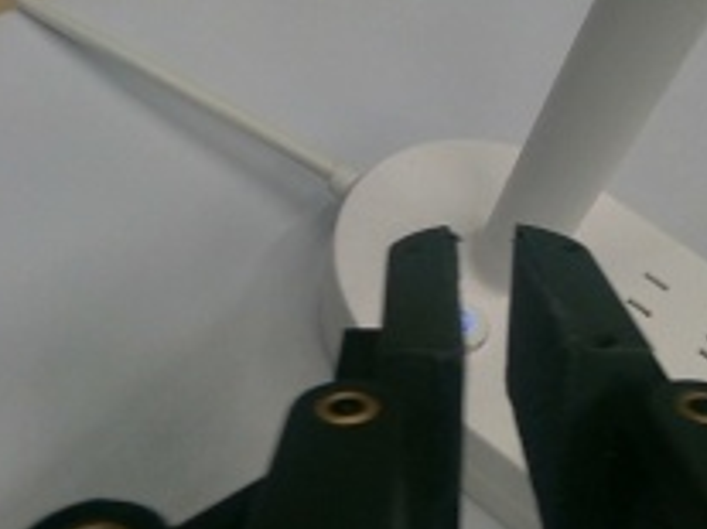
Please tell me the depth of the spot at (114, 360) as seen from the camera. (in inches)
8.2 in.

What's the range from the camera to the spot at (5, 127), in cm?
25.1 cm.

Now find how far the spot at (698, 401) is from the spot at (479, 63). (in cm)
26.2 cm.

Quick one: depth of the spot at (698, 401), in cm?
7.0 cm.

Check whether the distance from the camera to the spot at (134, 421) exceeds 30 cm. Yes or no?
No.

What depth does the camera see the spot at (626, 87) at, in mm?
144 mm.

